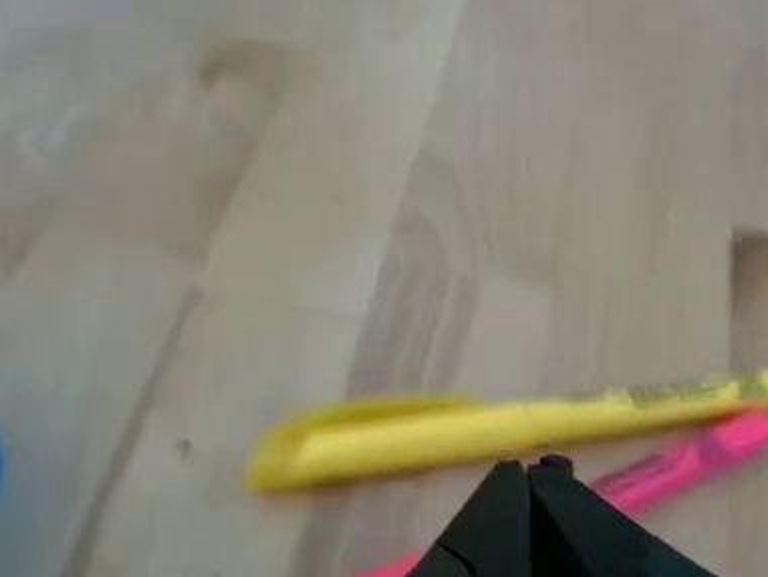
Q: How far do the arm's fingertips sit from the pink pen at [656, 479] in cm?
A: Approximately 5.8 cm.
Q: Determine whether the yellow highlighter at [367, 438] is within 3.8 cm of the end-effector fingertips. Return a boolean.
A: False
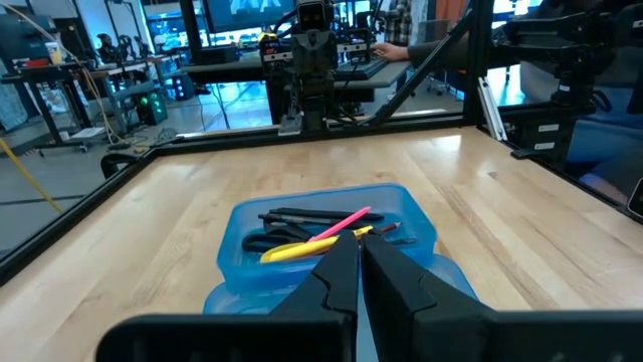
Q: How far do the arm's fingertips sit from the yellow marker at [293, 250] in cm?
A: Approximately 23.6 cm.
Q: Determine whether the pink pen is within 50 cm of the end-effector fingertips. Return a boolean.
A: True
